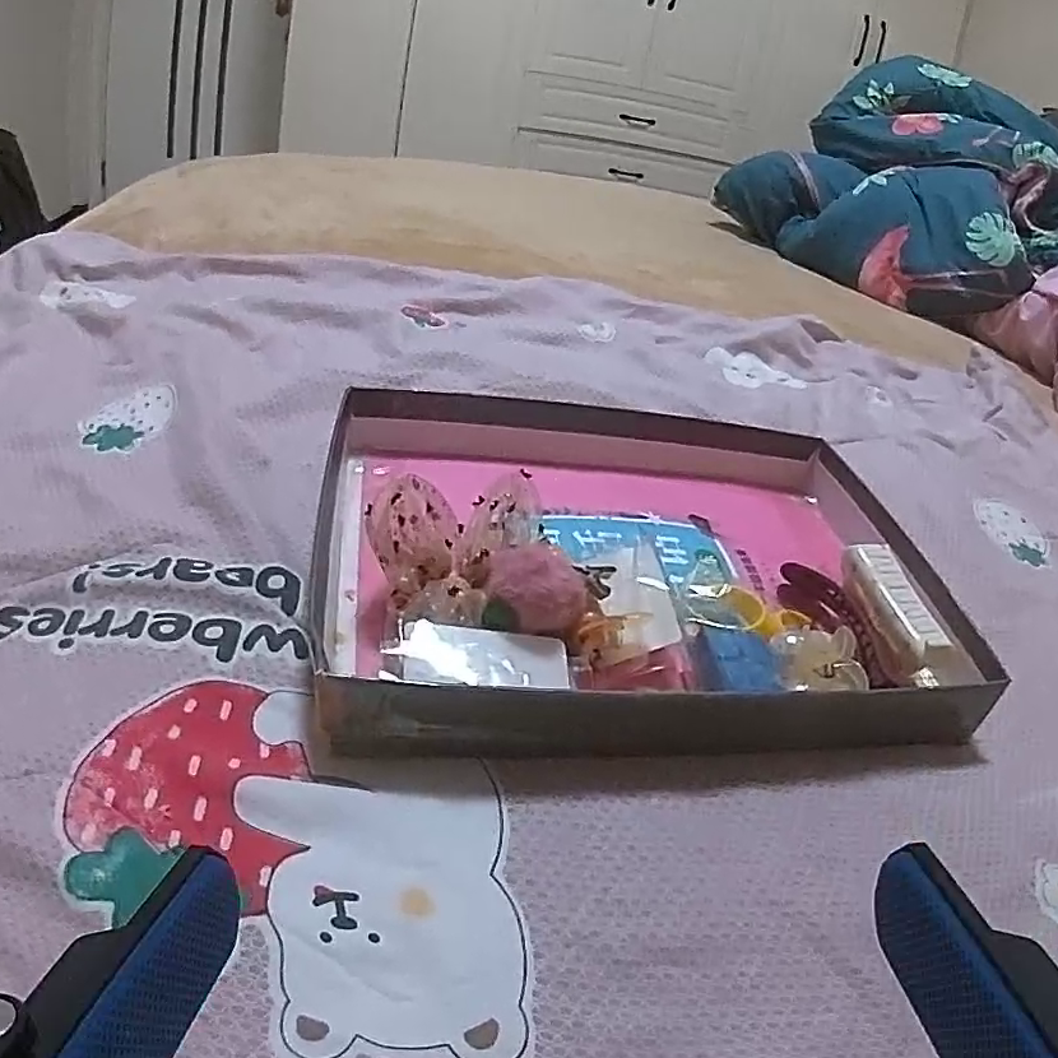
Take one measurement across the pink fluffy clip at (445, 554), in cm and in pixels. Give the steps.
True span ≈ 7.3 cm
Edge pixels: (377, 557), (560, 551)
Span in pixels = √((560 - 377)² + (557 - 551)²) = 183 px
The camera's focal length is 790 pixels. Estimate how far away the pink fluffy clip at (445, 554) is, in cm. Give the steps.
Distance from the camera = focal length · true span / span in pixels = 790 · 7.3 / 183 = 31.5 cm
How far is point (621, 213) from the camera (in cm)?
124.6
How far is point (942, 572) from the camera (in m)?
0.437
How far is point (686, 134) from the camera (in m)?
2.284
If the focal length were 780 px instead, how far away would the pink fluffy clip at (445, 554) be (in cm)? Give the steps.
Distance from the camera = focal length · true span / span in pixels = 780 · 7.3 / 183 = 31.1 cm
